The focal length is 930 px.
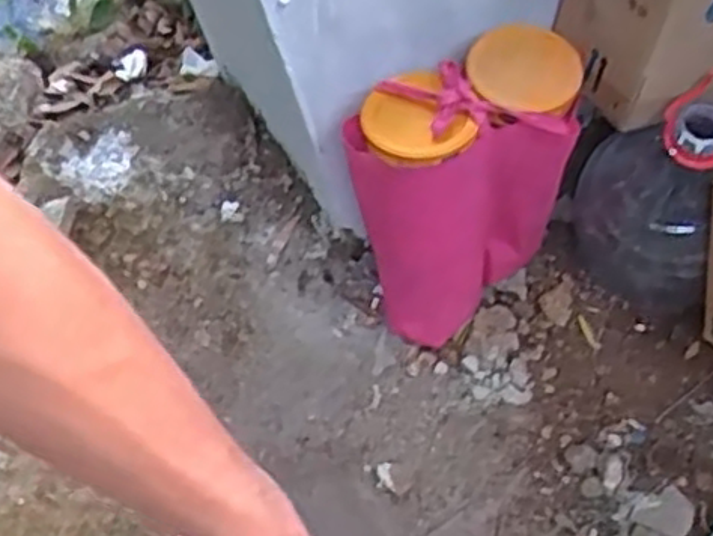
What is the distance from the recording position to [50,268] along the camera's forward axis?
285 millimetres

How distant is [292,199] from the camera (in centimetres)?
135.1

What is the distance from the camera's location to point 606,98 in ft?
3.75

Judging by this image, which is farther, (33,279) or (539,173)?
(539,173)

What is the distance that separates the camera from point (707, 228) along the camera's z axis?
1.12 m

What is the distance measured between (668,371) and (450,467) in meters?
0.33

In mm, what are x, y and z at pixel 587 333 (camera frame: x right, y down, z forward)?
(319, 90, 1275)

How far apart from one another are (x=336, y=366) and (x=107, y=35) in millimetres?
901

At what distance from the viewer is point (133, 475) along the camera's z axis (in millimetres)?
326

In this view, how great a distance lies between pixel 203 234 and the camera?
1.34 m

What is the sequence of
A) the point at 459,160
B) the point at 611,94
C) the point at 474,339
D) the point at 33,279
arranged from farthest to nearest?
1. the point at 474,339
2. the point at 611,94
3. the point at 459,160
4. the point at 33,279

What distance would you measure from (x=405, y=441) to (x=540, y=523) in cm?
19.5

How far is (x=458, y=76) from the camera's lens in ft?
3.35

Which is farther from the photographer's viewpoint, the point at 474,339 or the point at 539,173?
the point at 474,339

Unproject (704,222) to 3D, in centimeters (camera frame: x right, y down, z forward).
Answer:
(42.5, -5.6, 112.1)

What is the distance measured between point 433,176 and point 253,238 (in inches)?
16.13

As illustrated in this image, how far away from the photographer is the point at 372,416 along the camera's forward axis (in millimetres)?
1198

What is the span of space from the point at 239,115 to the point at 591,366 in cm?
66.8

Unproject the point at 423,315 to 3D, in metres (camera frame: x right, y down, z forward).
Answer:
(0.086, 0.060, 1.182)

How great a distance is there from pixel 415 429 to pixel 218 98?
0.67 meters

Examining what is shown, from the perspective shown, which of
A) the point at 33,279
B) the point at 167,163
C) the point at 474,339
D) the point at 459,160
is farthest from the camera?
the point at 167,163

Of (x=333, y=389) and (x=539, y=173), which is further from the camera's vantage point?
(x=333, y=389)

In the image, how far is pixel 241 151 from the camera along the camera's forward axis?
4.733 ft
